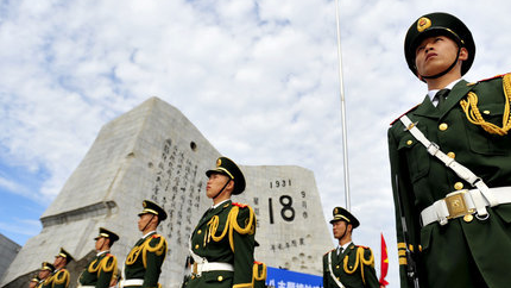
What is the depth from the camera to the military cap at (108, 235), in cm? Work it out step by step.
Edges: (97, 232), (118, 240)
True span parallel to the image plane: about 29.8 cm
Span in pixels = sqrt((118 - 97)^2 + (240 - 232)^2) = 22 px
Focal length: about 340 px
Distance = focal length * true span / span in pixels = 340 * 29.8 / 22 = 460.5 cm
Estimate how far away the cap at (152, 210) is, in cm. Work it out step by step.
Edges: (141, 207), (167, 214)
True span parallel to the image plane: about 26.8 cm
Span in pixels = sqrt((167 - 141)^2 + (214 - 207)^2) = 27 px
Distance = focal length * true span / span in pixels = 340 * 26.8 / 27 = 337.5 cm
